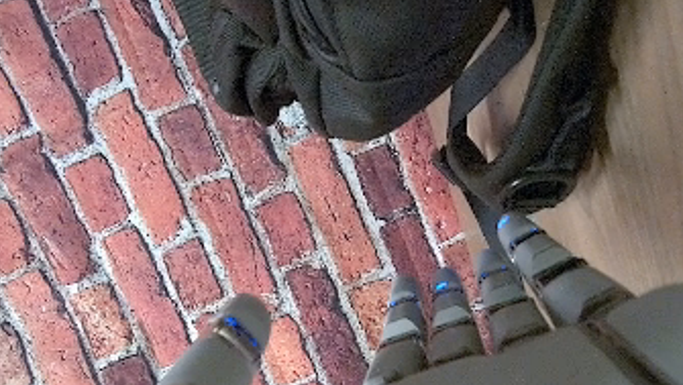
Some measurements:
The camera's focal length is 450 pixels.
1. What's the range from the camera to the surface at [402, 147], in cm? Leave out the unit.
61.6
2. Next: the surface at [665, 45] or the surface at [109, 51], which is closer to the camera?
surface at [665, 45]
3. How far is the surface at [123, 29] from where the picture was taken, in cm? Leave out the unit.
62.9
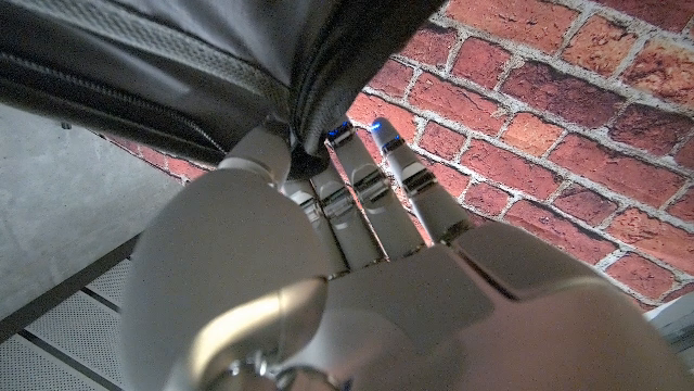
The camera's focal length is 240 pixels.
4. What's the range from the camera to the surface at [61, 254], in cm? Leave out the unit.
100.5
5. How far is the surface at [564, 167] from where the picture was taken, in cm? Leave out the unit.
45.8
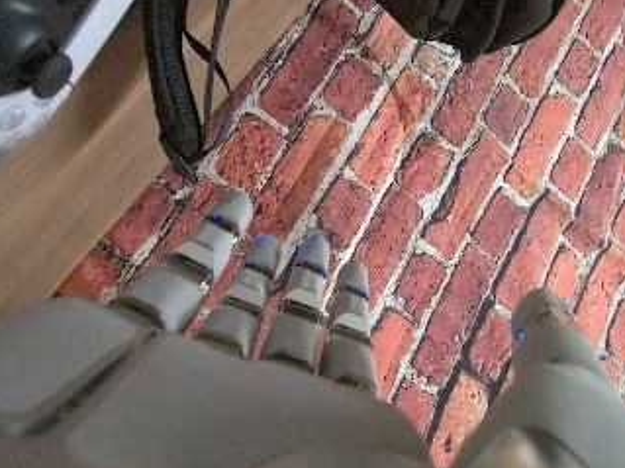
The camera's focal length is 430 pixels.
6. What's the range from the camera to the surface at [140, 206], in cm? Leave out the unit.
52.9
7. How far is the surface at [576, 188] from where the picture was taken, in cm? Leave out the unit.
65.6
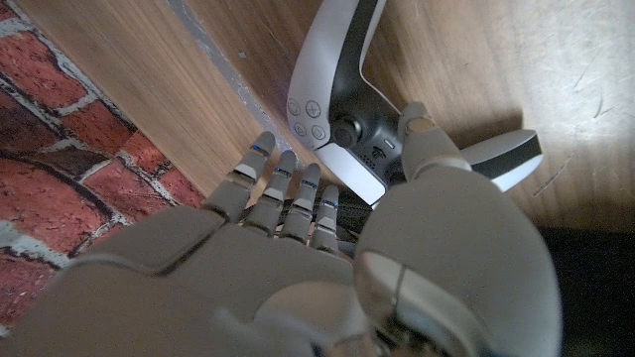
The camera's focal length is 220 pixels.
8. What's the range from the camera to the controller at [341, 109], in cm? Leave out the unit.
13.4
9. How far is the surface at [537, 129] from where the picture was taken, in cm? Leave out the unit.
13.9
